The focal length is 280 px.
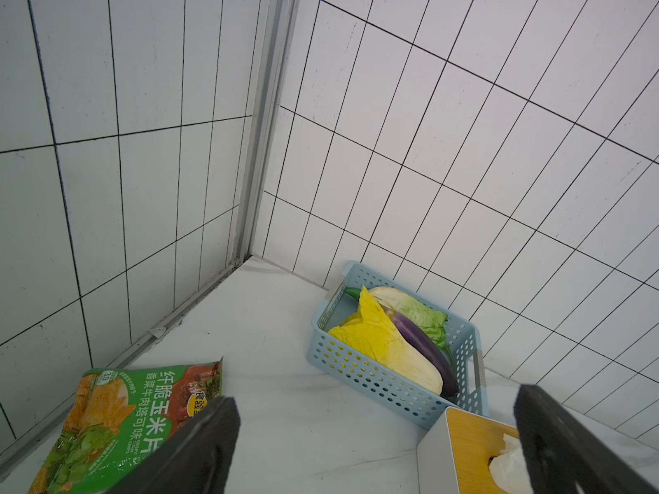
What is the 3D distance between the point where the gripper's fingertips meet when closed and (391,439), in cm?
38.7

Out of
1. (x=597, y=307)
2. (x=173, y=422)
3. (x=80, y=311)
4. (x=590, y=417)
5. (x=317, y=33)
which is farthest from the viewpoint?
(x=590, y=417)

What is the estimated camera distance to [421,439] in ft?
1.364

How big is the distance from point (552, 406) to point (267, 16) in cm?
52.8

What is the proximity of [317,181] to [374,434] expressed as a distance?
0.411 m

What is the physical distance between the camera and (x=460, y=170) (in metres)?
0.457

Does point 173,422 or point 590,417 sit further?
point 590,417

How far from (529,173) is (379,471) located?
48.2 centimetres

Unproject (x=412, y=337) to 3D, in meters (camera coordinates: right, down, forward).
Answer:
(0.146, 0.147, 0.466)

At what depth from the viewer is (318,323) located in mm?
443

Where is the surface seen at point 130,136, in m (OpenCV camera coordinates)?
(-0.203, -0.108, 0.314)

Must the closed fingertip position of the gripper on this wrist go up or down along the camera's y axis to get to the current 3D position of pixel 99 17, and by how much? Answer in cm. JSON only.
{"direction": "up", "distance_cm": 22.3}

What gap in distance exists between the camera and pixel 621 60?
0.342 metres

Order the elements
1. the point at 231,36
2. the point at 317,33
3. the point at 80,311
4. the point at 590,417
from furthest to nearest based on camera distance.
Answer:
the point at 590,417
the point at 317,33
the point at 231,36
the point at 80,311

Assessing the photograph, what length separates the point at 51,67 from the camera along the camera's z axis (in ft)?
0.771

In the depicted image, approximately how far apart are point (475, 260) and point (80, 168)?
56.7 cm

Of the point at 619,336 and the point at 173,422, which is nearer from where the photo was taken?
the point at 173,422

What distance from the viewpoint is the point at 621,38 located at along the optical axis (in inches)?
13.16

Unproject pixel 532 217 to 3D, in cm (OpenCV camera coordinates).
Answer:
(35.9, -4.9, 45.1)

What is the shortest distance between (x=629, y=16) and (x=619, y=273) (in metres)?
0.374

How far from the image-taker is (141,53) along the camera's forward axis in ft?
0.948

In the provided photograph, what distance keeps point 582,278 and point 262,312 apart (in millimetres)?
591

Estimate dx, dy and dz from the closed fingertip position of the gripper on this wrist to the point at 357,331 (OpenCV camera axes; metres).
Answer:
(0.034, 0.068, 0.318)

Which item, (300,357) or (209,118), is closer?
(209,118)

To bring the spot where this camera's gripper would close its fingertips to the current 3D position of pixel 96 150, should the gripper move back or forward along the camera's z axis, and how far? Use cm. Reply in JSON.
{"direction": "forward", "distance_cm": 19.7}

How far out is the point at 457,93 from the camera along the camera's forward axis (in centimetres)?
41.5

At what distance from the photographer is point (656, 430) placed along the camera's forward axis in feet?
1.762
